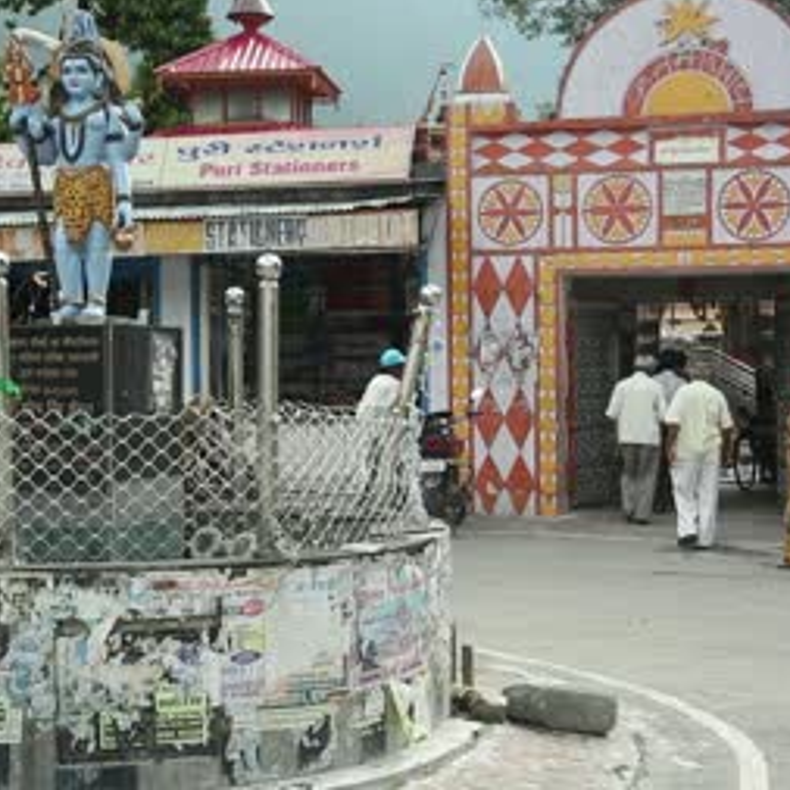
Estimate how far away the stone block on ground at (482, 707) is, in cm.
730.1
